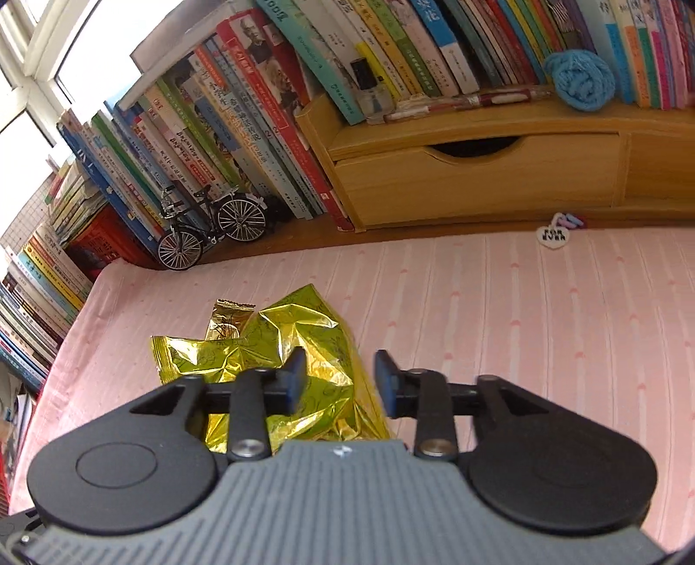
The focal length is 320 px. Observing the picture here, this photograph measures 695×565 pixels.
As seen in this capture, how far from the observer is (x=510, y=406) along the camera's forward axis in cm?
7.4

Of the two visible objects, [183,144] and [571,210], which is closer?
[571,210]

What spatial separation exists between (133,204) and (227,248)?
16.1 cm

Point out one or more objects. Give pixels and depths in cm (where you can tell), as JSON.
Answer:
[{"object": "small gold sachet", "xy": [227, 320], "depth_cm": 27.4}, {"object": "foil bag", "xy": [278, 347]}, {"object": "heart tag", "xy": [552, 237], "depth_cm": 21.0}]

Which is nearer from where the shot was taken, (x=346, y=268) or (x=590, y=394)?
(x=590, y=394)

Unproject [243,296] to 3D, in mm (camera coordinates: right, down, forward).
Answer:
(-104, 19, 321)

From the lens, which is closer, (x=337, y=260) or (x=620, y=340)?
(x=620, y=340)

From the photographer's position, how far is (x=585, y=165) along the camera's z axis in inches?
7.05

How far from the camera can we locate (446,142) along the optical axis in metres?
0.22

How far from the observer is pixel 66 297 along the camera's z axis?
1.544 feet

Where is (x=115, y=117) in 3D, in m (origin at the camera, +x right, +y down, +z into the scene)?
(-0.281, -0.197, 0.286)

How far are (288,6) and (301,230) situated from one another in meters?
0.24

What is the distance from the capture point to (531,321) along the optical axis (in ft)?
0.60

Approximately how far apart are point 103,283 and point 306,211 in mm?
376

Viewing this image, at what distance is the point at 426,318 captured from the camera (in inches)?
8.67

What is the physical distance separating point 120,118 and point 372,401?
410 mm

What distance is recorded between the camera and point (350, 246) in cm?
30.4

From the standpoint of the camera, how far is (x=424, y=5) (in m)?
0.18
